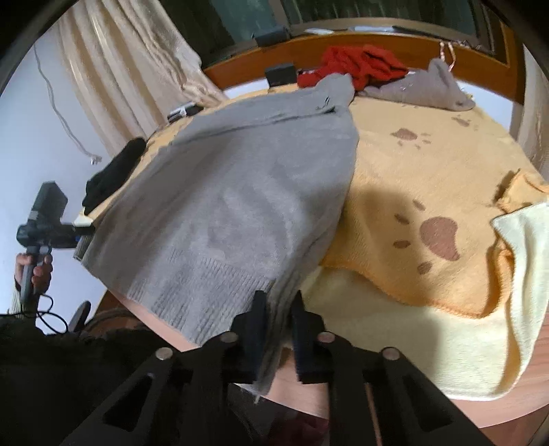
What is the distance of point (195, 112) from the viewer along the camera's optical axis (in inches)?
26.59

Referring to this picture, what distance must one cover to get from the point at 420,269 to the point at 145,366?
0.514 ft

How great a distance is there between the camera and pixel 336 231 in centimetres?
15.5

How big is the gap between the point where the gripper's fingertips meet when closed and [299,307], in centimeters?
3.8

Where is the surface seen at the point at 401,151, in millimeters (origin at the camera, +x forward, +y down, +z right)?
(199, -103, 142)

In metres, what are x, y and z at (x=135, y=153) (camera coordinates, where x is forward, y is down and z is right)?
(0.524, -0.280, -0.459)

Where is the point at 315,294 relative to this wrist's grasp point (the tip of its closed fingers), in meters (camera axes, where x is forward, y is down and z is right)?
(0.002, -0.002, 0.023)

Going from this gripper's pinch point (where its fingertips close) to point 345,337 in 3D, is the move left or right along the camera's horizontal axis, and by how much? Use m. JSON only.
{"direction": "right", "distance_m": 0.038}

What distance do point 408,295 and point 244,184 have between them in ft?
0.620

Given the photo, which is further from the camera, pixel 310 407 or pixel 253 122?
pixel 253 122

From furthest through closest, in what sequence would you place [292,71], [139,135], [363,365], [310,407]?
1. [139,135]
2. [292,71]
3. [310,407]
4. [363,365]

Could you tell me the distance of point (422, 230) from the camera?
13.4 centimetres

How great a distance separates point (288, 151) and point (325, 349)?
0.757 ft

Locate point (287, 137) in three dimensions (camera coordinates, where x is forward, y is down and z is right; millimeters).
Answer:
(272, -145, 13)

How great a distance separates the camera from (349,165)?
197 mm

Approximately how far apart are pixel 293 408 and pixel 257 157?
0.262 meters

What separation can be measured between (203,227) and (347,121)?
0.775 feet

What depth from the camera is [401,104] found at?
0.287 metres

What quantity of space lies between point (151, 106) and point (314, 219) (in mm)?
1051

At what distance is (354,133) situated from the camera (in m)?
0.234

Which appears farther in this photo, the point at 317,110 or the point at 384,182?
the point at 317,110

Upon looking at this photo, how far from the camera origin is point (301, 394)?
0.097m

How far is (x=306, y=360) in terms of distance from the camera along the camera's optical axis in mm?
63

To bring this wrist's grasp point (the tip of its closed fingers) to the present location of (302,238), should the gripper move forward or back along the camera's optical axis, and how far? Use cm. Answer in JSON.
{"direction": "forward", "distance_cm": 2.3}

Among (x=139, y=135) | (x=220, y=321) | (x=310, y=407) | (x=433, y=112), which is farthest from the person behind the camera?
(x=139, y=135)

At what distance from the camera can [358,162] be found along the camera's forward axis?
203 mm

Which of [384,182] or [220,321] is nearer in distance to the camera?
[220,321]
